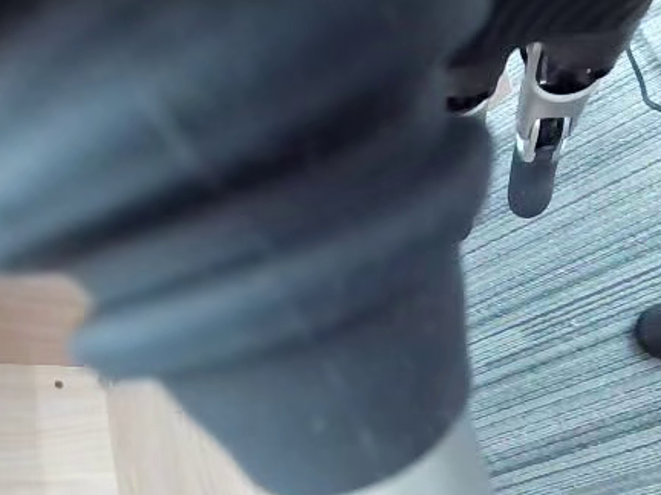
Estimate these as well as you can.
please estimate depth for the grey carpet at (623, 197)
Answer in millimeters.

approximately 542 millimeters

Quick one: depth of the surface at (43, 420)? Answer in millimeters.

approximately 659 millimeters

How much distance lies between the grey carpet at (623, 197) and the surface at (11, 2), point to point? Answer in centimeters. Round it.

approximately 63 centimeters

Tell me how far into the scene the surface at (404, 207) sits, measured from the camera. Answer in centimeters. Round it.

approximately 5 centimeters

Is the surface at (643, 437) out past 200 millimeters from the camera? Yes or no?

yes

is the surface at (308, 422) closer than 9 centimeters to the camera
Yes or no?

yes

